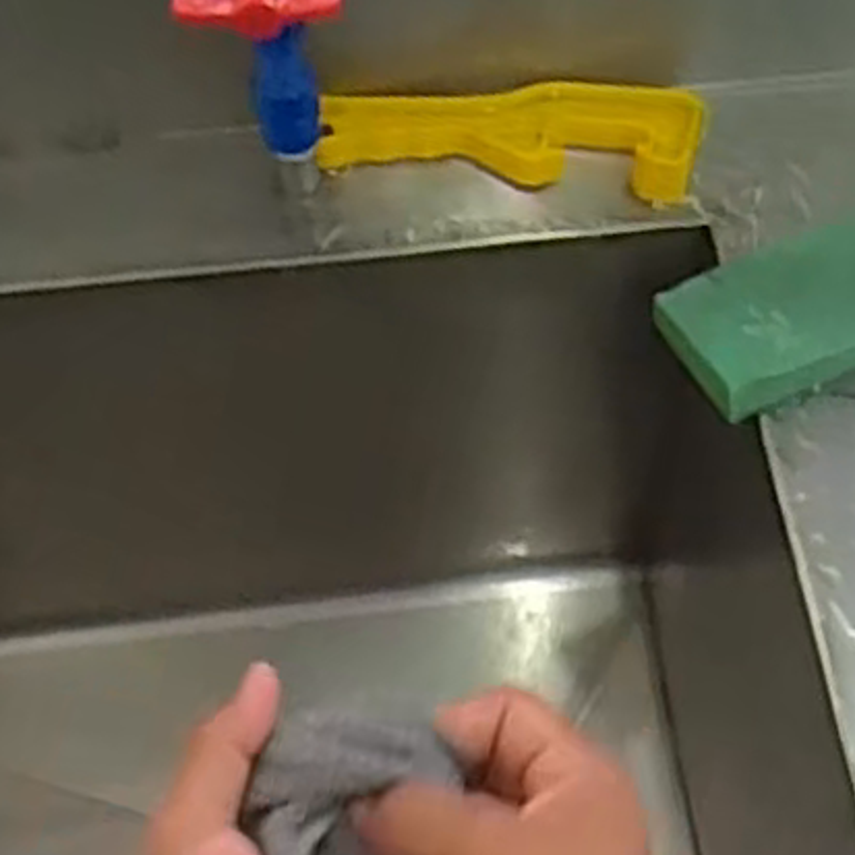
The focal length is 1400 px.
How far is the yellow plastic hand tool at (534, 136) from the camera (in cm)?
69.6
